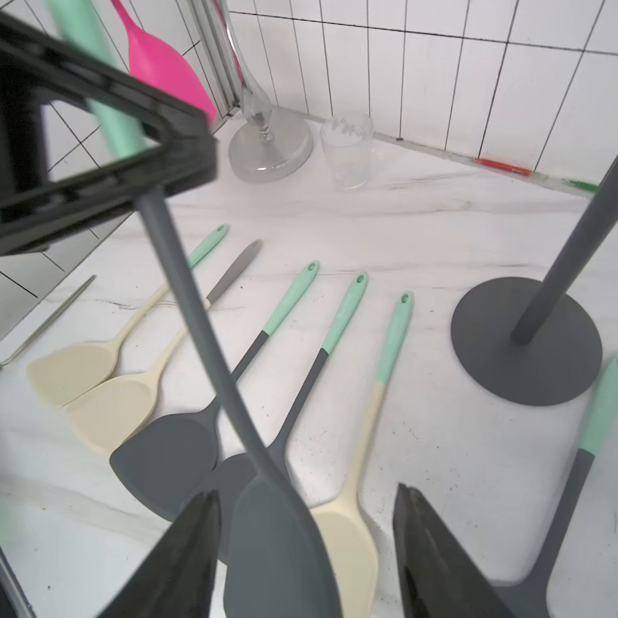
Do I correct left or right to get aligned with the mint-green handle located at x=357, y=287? Right
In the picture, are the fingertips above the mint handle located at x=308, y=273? No
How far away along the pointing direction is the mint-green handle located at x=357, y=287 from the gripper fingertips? 34 centimetres
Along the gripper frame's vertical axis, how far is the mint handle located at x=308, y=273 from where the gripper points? Down by 8 centimetres
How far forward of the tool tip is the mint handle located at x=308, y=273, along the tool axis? 37 centimetres
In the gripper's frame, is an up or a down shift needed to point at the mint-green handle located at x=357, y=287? Down
